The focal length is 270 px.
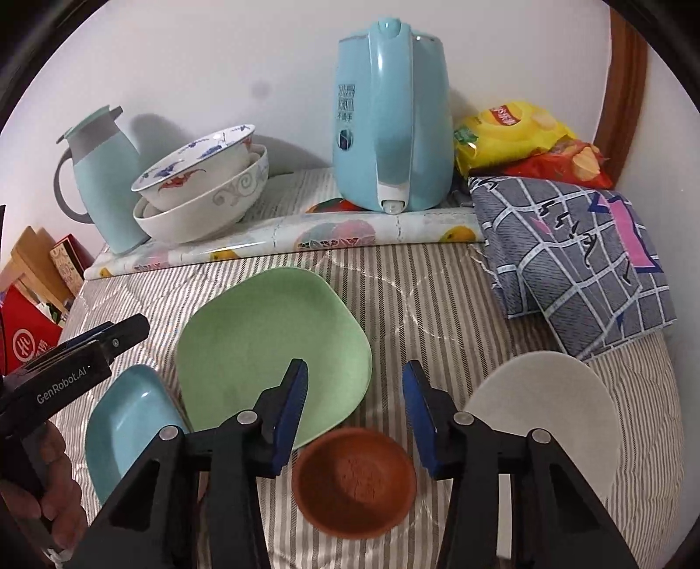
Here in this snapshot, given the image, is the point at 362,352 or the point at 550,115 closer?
the point at 362,352

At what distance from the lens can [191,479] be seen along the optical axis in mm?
58

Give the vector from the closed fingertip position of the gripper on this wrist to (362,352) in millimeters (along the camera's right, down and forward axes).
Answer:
(4, -1, 45)

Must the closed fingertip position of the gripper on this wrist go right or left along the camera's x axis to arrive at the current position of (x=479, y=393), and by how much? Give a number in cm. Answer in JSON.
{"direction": "right", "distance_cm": 6.3}

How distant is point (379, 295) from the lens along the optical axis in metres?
0.235

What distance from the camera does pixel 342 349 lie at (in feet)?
0.654

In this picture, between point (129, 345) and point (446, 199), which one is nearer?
point (129, 345)

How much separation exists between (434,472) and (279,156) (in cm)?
43.5

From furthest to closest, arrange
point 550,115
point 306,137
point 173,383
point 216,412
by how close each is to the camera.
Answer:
point 306,137, point 550,115, point 173,383, point 216,412

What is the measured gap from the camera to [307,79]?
276 millimetres

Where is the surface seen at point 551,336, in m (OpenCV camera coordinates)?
(0.176, 0.034, 0.194)

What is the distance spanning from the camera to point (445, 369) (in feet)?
0.627

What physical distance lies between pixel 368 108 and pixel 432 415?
0.241 m

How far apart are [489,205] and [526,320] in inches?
4.22

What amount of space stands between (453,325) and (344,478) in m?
0.145

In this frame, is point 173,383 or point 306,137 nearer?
point 173,383

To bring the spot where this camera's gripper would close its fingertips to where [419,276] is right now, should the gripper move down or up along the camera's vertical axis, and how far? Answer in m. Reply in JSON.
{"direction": "up", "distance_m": 0.057}

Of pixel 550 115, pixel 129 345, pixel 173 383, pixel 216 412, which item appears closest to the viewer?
pixel 129 345

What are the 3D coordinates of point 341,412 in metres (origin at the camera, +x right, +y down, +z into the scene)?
(-0.009, 0.072, 0.160)

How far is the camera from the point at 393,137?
0.554 ft

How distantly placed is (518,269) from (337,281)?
0.160 meters

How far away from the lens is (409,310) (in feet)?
0.736

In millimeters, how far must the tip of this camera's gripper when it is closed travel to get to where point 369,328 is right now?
90

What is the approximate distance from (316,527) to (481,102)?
508 mm

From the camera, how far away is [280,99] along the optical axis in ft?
0.970

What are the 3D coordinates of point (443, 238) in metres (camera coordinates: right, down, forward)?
(0.086, -0.059, 0.251)

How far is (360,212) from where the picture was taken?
0.928 ft
